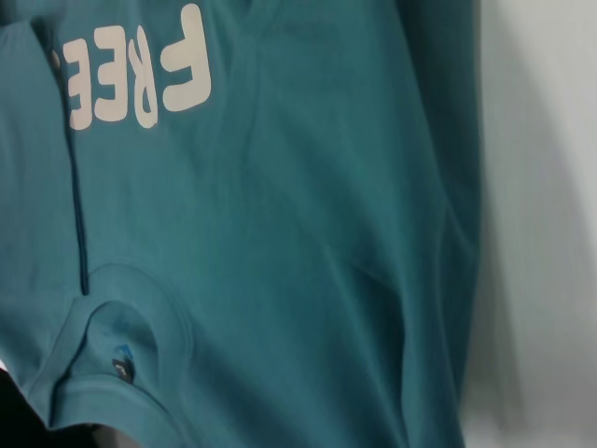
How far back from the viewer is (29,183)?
41.7cm

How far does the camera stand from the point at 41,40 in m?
0.387

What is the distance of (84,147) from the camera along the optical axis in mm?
367

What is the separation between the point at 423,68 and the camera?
0.710 feet

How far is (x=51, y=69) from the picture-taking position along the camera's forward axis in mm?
381

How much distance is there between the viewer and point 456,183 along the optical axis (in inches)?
8.80

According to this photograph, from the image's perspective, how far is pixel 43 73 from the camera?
1.271 ft
